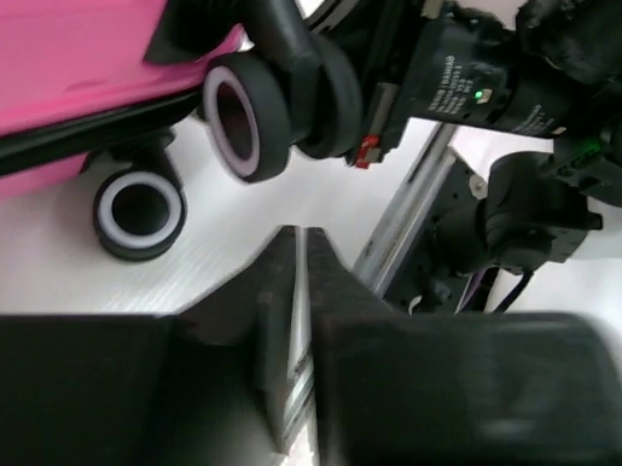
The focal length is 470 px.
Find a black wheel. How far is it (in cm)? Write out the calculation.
Location: (139, 211)
Endpoints: (117, 256), (158, 174)
Apparent span = √((158 - 117)² + (256 - 174)²) = 92 px
Real span ≈ 5.9 cm
Distance = focal length × real span / apparent span = 470 × 5.9 / 92 = 30.1 cm
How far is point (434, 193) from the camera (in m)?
0.490
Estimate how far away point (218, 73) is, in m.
0.198
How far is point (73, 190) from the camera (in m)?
0.314
